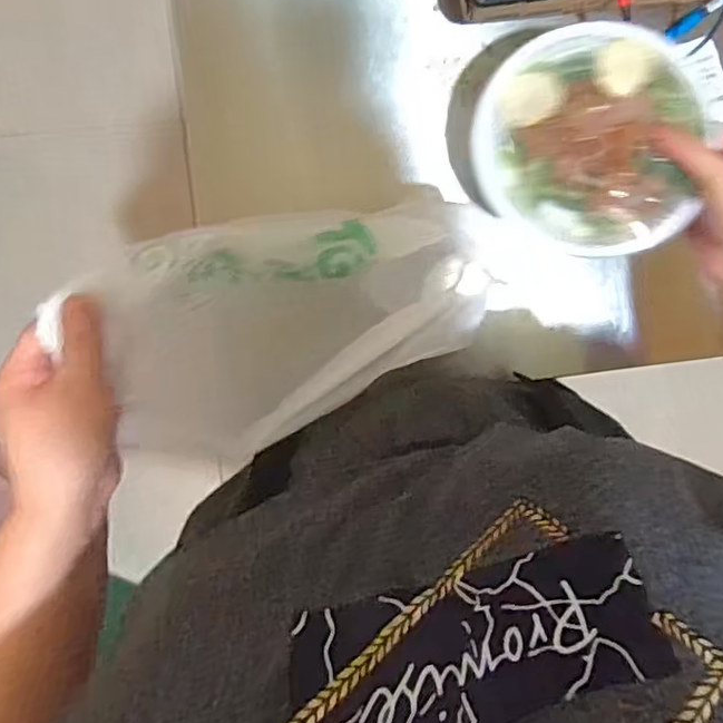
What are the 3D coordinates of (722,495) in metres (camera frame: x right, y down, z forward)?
(0.150, 0.054, 0.261)

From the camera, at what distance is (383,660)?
0.241 metres

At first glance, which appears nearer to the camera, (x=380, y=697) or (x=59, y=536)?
(x=380, y=697)

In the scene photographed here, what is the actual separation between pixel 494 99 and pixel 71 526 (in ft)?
1.227

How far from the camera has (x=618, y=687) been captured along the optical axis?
20.7 centimetres

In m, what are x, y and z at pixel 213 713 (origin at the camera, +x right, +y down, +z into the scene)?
(-0.045, 0.112, 0.246)

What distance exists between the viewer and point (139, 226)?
1.177 m

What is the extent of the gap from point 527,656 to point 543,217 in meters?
0.305

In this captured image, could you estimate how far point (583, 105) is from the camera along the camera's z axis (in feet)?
1.366

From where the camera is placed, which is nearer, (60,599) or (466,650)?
(466,650)

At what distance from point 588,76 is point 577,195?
0.084 metres

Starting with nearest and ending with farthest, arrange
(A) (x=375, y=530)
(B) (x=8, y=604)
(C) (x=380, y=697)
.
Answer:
1. (C) (x=380, y=697)
2. (A) (x=375, y=530)
3. (B) (x=8, y=604)

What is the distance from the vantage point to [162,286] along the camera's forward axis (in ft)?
1.420

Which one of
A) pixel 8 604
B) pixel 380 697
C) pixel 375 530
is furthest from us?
pixel 8 604

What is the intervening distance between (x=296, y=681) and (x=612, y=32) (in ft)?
1.382

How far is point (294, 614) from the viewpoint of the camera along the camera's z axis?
0.852ft

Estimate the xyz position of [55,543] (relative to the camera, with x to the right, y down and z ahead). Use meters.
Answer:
(-0.162, 0.094, 0.413)

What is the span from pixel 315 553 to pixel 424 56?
42.9 centimetres

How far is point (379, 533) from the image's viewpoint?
284 mm

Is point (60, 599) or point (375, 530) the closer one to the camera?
point (375, 530)

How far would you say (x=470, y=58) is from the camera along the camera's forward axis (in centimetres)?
52.7

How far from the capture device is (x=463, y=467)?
1.011ft

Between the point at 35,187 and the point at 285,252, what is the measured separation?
116.5 centimetres
